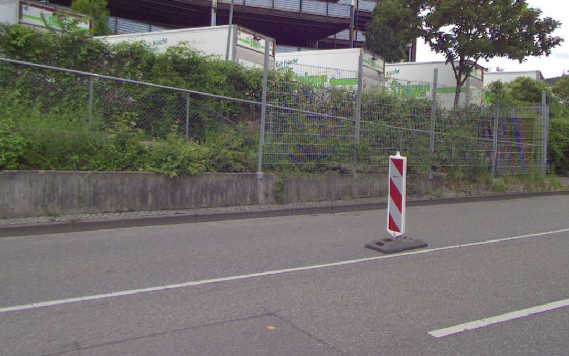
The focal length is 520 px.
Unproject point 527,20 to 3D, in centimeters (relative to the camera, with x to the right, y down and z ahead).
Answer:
(818, -507, 1677)

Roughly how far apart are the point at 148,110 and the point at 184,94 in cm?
95

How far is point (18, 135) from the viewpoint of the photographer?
28.8 feet

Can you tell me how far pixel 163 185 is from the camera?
9463 millimetres

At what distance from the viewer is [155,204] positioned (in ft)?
30.7

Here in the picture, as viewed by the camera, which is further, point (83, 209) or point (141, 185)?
point (141, 185)

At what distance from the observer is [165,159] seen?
9.59 m

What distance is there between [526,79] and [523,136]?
7.04m

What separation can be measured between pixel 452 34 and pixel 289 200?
1018 cm

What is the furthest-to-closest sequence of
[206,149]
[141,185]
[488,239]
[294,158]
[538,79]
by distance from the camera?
[538,79], [294,158], [206,149], [141,185], [488,239]

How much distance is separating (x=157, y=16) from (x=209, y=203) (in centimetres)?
4404

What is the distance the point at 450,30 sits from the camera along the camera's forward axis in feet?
63.2

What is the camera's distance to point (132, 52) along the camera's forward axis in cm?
1239

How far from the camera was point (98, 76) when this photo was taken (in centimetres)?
1207

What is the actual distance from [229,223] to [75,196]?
2.57 m

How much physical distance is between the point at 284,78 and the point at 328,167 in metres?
3.75

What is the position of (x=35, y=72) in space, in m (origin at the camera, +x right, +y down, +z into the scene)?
(-5.62, -2.30, 11.71)

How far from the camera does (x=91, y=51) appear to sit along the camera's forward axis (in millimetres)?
12106

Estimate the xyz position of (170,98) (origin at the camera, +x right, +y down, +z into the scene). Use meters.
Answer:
(-2.78, -1.86, 12.58)

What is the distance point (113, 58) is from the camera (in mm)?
12245

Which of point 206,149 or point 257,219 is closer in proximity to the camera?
point 257,219

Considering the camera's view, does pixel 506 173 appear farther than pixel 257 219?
Yes

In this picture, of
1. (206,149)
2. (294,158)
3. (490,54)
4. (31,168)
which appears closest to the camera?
(31,168)
